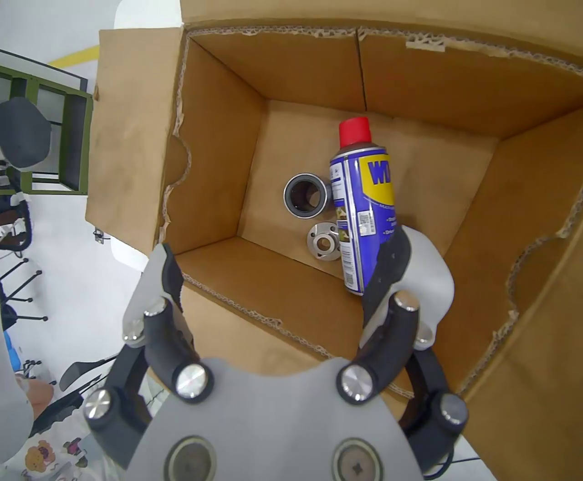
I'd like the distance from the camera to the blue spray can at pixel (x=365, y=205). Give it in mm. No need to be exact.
Approximately 225 millimeters.
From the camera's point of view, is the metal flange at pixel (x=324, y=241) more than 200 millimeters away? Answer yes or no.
Yes.
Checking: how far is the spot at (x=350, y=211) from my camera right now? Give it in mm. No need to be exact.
Approximately 234 millimeters.
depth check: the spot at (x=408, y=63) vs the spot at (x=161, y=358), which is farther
The spot at (x=408, y=63).
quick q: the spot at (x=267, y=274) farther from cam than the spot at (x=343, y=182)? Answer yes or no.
Yes.
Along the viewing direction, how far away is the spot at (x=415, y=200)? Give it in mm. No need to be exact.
Approximately 261 millimeters.
